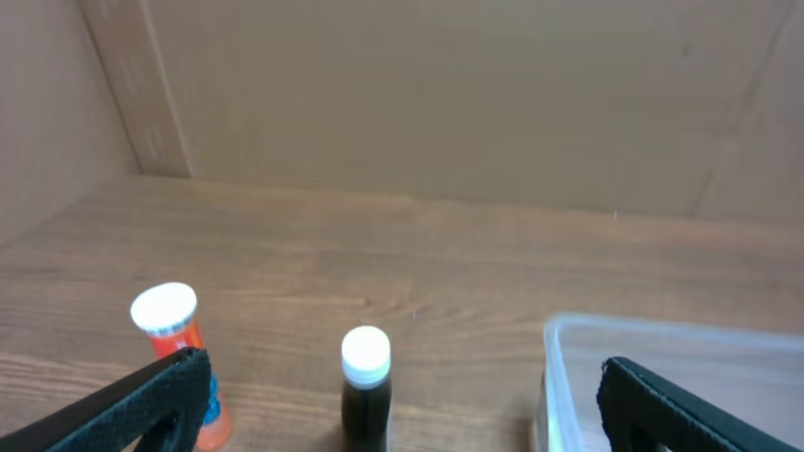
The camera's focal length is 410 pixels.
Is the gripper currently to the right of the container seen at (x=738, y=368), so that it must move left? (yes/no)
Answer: No.
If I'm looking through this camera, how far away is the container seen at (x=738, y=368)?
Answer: 29.7 cm.
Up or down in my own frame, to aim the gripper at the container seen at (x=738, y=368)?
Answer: Down.
